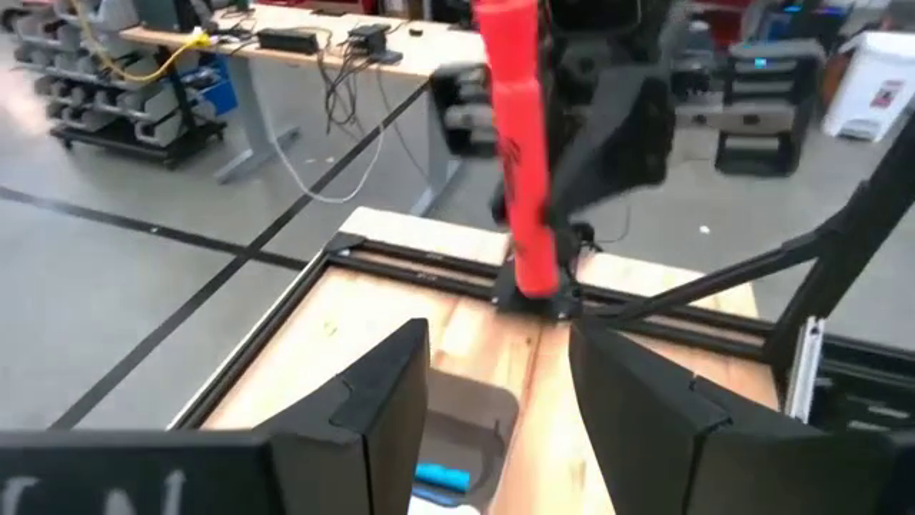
> Lateral offset direction of the red marker at (518, 158) relative to the TCP: left or right? Reply in plain English.
Should be right.
> In this wrist-cam shot, should you move up or down to point straight at the red marker at (518, 158)? Reply in plain English.
Go up.
> Along the gripper's pointing direction, how far is the fingertip plane from the red marker at (518, 158)? (Unit: cm) Reply in plain English.
About 7.6 cm, forward only.
